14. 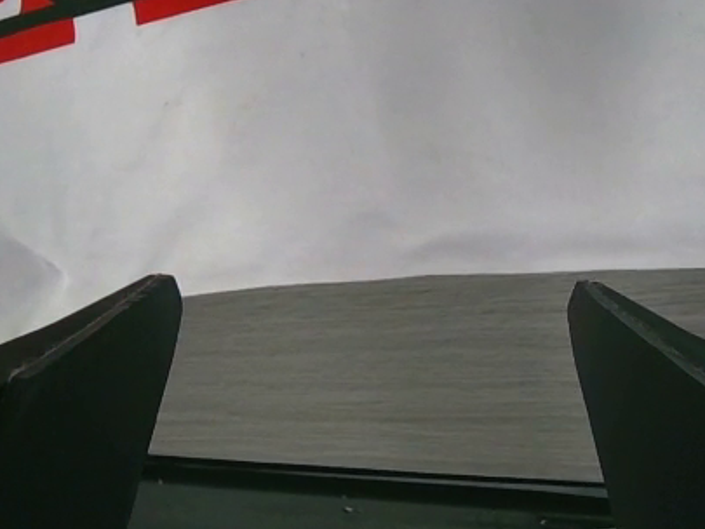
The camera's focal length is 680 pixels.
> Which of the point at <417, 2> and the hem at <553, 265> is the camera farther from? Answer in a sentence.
Of the point at <417, 2> and the hem at <553, 265>, the one sitting further away is the hem at <553, 265>.
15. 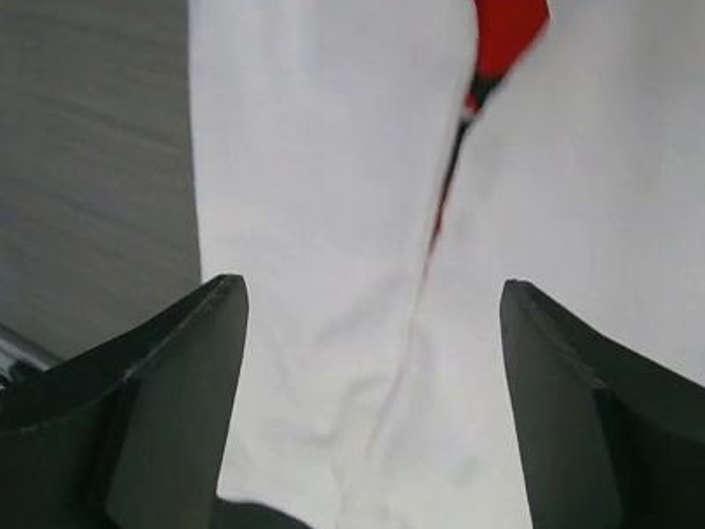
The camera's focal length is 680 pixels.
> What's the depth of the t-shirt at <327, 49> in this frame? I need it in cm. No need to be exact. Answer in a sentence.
Measured from the camera, the t-shirt at <327, 49> is 25 cm away.
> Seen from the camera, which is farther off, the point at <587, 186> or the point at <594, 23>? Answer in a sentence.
Of the point at <587, 186> and the point at <594, 23>, the more remote from the camera is the point at <587, 186>.
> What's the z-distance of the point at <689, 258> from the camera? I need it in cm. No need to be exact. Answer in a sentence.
The point at <689, 258> has a depth from the camera of 21 cm.
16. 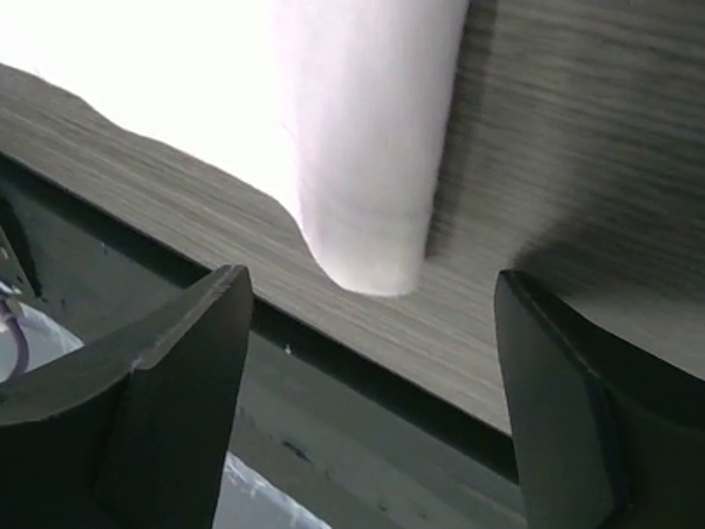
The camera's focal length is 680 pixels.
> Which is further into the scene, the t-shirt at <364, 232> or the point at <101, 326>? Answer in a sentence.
Of the t-shirt at <364, 232> and the point at <101, 326>, the one with the larger depth is the point at <101, 326>.
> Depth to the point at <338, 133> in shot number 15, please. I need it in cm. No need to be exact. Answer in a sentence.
The estimated depth of the point at <338, 133> in shot number 15 from the camera is 27 cm.
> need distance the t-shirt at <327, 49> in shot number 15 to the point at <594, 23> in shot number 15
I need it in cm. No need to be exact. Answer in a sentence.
Going straight from the t-shirt at <327, 49> in shot number 15 to the point at <594, 23> in shot number 15 covers 10 cm.
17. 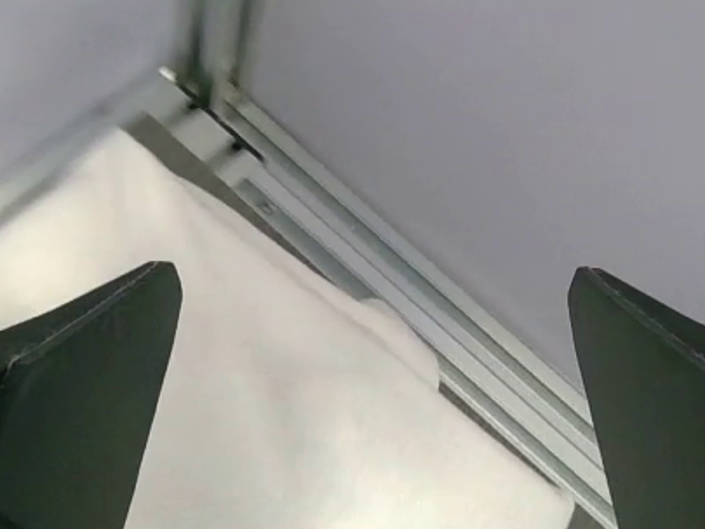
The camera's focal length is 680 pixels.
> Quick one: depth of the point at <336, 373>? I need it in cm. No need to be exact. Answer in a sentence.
As far as I can tell, the point at <336, 373> is 29 cm from the camera.
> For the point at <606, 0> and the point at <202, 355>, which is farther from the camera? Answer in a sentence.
Comparing the point at <202, 355> and the point at <606, 0>, the more distant object is the point at <202, 355>.
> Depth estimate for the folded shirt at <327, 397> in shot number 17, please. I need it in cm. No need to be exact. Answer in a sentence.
The distance from the camera to the folded shirt at <327, 397> in shot number 17 is 29 cm.
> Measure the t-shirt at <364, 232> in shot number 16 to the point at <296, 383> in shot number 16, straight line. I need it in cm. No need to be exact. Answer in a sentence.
The Euclidean distance from the t-shirt at <364, 232> in shot number 16 to the point at <296, 383> in shot number 16 measures 10 cm.
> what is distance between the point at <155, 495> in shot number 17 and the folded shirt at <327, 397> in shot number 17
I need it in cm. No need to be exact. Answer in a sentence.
A string stretched from the point at <155, 495> in shot number 17 to the folded shirt at <327, 397> in shot number 17 would measure 7 cm.
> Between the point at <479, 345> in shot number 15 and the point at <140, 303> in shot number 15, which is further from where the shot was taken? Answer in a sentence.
Comparing the point at <140, 303> in shot number 15 with the point at <479, 345> in shot number 15, the object at greater depth is the point at <140, 303> in shot number 15.
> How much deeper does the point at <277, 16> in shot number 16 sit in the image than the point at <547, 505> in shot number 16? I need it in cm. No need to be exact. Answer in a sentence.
Measured from the camera, the point at <277, 16> in shot number 16 sits behind the point at <547, 505> in shot number 16 by 4 cm.
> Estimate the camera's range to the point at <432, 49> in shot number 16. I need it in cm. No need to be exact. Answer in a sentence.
Measured from the camera, the point at <432, 49> in shot number 16 is 12 cm away.
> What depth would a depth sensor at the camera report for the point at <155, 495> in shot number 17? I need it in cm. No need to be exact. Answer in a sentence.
Along the camera's viewing axis, the point at <155, 495> in shot number 17 is 26 cm out.
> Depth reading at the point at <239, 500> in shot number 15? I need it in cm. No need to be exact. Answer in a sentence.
The z-distance from the camera to the point at <239, 500> in shot number 15 is 48 cm.
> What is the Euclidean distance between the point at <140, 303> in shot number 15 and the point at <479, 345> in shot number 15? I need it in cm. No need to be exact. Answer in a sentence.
Going straight from the point at <140, 303> in shot number 15 to the point at <479, 345> in shot number 15 covers 23 cm.
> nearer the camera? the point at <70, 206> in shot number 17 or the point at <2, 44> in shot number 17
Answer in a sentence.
Between the point at <2, 44> in shot number 17 and the point at <70, 206> in shot number 17, the nearer to the camera turns out to be the point at <2, 44> in shot number 17.
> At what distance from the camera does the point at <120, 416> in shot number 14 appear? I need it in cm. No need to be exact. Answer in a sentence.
The estimated depth of the point at <120, 416> in shot number 14 from the camera is 12 cm.
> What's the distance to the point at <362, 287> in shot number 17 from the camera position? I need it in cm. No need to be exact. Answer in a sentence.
The range from the camera to the point at <362, 287> in shot number 17 is 31 cm.
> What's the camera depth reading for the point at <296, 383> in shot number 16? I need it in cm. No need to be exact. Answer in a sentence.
The camera is separated from the point at <296, 383> in shot number 16 by 25 cm.
